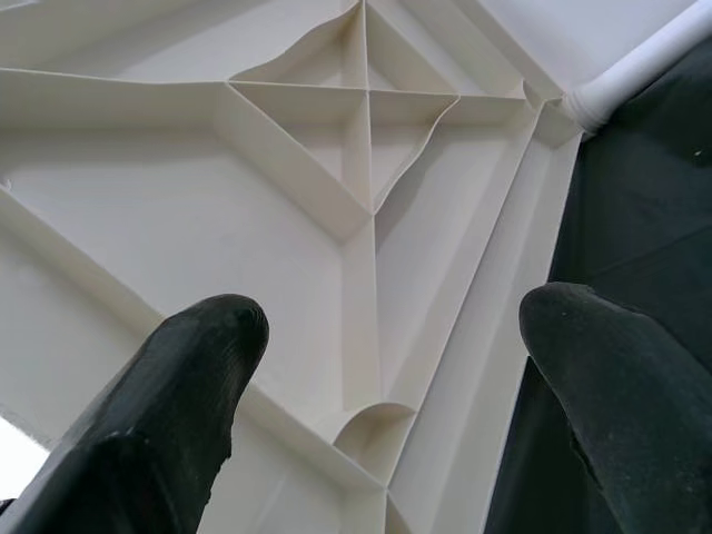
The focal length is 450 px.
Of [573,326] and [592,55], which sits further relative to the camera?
[592,55]

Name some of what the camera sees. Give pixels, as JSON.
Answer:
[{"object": "ribbed white underside", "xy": [333, 167]}]

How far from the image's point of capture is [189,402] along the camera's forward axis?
66 millimetres

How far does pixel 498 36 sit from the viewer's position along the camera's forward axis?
446mm

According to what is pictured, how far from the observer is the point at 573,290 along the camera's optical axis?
91 millimetres

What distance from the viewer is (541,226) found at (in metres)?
0.358

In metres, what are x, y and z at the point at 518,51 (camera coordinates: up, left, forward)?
(0.208, -0.162, 0.451)

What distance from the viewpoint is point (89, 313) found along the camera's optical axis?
0.134 metres

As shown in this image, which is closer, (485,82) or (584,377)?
(584,377)

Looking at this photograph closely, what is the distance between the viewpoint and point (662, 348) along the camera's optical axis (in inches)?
2.59

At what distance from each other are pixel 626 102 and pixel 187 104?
0.447 meters

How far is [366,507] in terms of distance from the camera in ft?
0.492

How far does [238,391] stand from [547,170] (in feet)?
1.384

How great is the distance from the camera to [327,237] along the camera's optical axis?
0.225 metres

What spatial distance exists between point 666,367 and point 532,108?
42.8cm

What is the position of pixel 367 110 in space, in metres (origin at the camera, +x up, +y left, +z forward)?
(0.082, -0.006, 0.247)

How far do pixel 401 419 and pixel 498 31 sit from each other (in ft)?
1.342

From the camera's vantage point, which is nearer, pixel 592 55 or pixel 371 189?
pixel 371 189
